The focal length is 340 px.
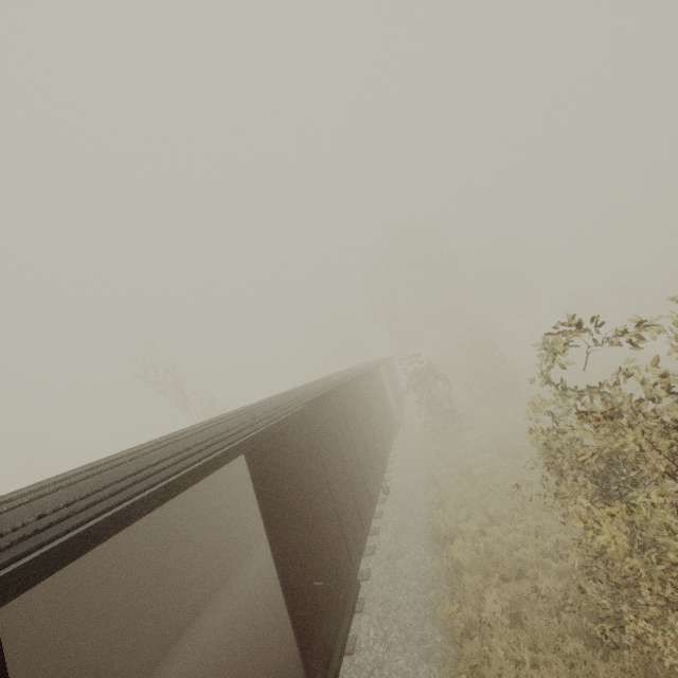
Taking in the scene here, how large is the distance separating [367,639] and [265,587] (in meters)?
2.30

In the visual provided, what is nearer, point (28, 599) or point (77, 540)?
point (77, 540)

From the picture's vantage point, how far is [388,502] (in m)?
12.5

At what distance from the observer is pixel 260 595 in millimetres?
7047

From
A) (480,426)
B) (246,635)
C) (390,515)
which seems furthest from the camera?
(480,426)

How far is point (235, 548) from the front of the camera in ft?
28.5

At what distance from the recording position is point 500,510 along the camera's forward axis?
1015 centimetres

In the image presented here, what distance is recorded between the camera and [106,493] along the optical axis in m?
2.96

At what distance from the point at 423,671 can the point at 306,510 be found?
355 cm

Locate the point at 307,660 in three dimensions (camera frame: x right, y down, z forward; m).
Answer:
(-0.41, 4.19, 4.42)

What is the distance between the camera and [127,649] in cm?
560

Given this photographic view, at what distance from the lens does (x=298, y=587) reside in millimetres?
4734

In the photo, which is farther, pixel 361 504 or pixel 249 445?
pixel 361 504

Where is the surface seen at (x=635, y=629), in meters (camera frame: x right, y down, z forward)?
(4.22, 4.14, 4.83)

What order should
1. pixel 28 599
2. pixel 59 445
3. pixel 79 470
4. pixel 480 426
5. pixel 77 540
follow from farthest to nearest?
pixel 59 445 → pixel 480 426 → pixel 28 599 → pixel 79 470 → pixel 77 540

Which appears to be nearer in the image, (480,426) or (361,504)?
(361,504)

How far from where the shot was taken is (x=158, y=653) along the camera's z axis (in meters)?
6.02

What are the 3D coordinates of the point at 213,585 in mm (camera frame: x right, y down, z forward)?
(-2827, 5546, 7633)

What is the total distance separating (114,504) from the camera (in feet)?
8.71

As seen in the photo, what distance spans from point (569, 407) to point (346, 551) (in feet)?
16.3

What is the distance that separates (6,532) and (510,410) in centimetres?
2270
